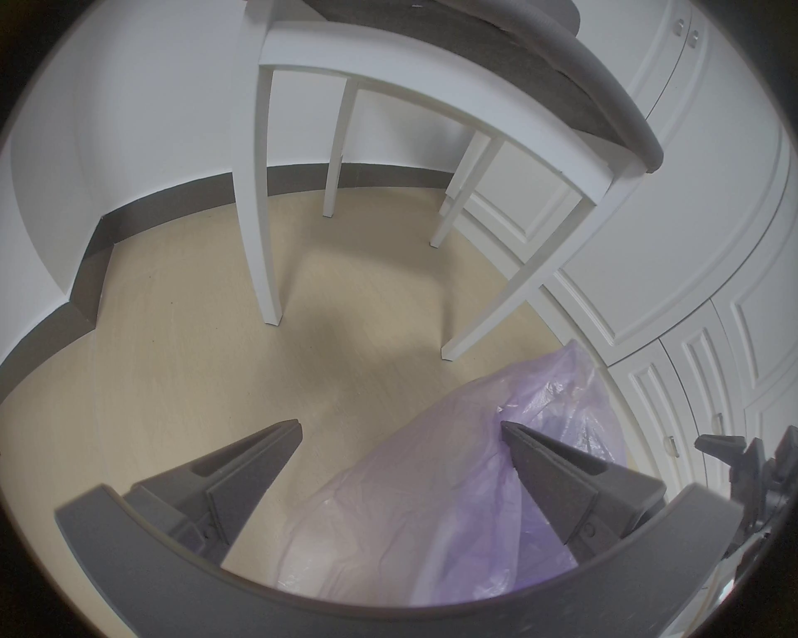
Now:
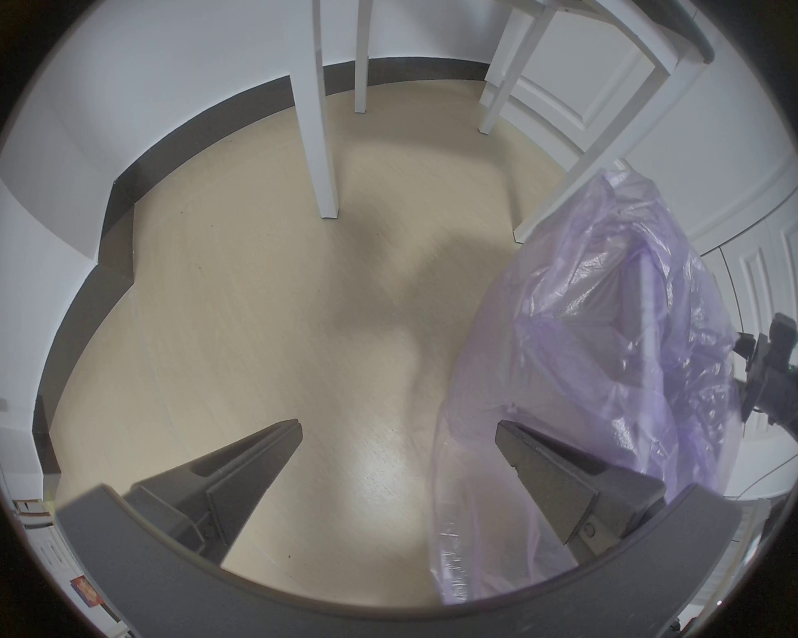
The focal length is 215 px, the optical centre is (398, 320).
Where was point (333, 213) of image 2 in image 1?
[274, 320]
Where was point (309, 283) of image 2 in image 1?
[241, 384]
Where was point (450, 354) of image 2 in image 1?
[360, 467]
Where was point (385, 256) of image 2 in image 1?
[313, 368]
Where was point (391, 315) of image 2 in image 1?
[309, 426]
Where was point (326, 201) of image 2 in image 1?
[267, 307]
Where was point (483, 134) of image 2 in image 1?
[433, 247]
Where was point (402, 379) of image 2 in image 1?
[312, 486]
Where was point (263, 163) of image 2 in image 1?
[229, 250]
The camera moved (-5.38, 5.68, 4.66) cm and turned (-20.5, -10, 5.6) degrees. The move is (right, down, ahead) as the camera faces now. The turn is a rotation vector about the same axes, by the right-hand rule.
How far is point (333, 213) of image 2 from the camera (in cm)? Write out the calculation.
In image 1: (274, 320)
Lens distortion: too large to triangulate
Depth: about 29.4 cm
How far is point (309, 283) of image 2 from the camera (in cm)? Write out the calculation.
In image 1: (241, 384)
Lens distortion: too large to triangulate
Depth: about 27.5 cm
